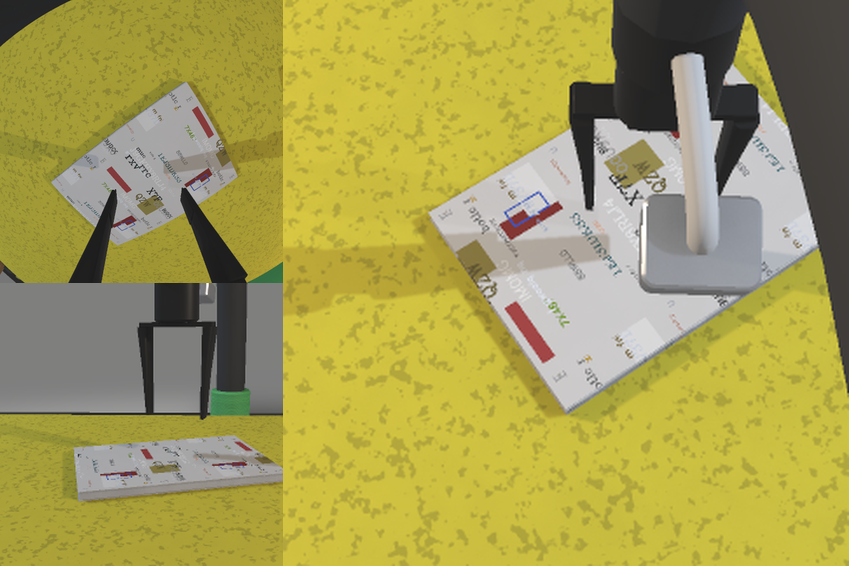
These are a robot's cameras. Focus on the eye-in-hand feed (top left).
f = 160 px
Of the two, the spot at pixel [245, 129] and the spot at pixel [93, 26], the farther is the spot at pixel [245, 129].
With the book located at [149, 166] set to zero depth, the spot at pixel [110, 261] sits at 2.8 inches.
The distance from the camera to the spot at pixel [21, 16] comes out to 34.1 inches.
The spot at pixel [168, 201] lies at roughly 9.0 inches from the camera.
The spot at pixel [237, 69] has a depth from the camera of 7.4 inches.
